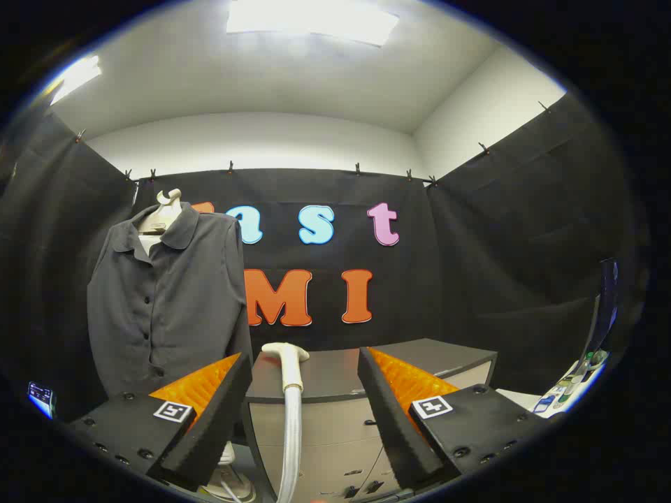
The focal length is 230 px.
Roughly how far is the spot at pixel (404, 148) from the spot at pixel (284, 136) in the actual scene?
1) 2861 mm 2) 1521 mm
2)
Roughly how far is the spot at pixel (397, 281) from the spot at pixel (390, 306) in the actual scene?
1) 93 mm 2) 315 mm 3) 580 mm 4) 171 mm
4)
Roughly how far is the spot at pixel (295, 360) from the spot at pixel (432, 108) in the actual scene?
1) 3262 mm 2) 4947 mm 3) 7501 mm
1)
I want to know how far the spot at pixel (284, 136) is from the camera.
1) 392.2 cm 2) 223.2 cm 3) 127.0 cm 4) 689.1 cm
2)
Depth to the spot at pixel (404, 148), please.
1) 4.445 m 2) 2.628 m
2)
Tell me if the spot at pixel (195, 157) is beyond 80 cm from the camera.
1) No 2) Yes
2)
